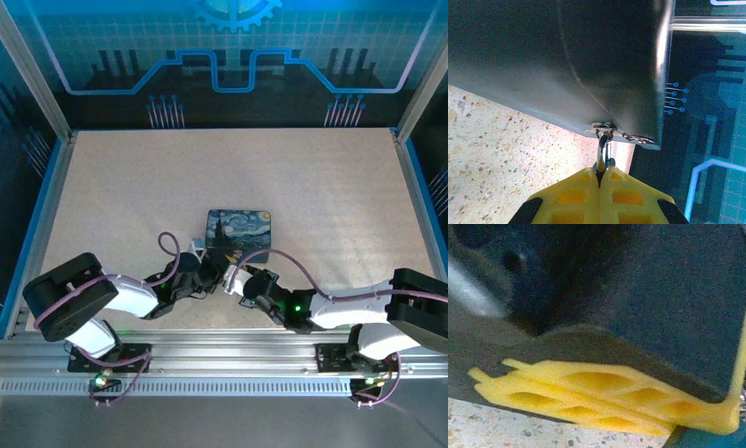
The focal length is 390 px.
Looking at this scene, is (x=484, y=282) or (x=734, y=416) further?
(x=734, y=416)

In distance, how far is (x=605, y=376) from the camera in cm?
6.7

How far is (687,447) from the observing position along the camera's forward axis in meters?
0.092

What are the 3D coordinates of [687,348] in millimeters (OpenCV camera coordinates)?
(14, 2, 59)

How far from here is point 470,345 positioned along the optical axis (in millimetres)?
58

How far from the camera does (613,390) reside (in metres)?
0.069

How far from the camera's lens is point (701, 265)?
68 mm

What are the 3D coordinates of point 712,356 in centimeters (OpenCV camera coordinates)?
(2.0, 0.3, 6.5)

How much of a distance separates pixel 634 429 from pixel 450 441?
0.074 m

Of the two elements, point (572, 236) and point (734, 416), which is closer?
point (572, 236)

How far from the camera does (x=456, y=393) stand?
0.081 m

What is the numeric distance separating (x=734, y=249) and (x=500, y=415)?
0.107m

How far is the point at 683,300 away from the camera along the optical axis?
0.061 meters

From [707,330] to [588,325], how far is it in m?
0.027

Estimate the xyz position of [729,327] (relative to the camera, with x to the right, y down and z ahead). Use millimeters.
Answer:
(26, -2, 72)

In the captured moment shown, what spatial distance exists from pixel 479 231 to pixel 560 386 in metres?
0.034

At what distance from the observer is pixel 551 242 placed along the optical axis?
56 mm

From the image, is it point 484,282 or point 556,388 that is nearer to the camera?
point 484,282

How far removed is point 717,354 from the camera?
0.066m
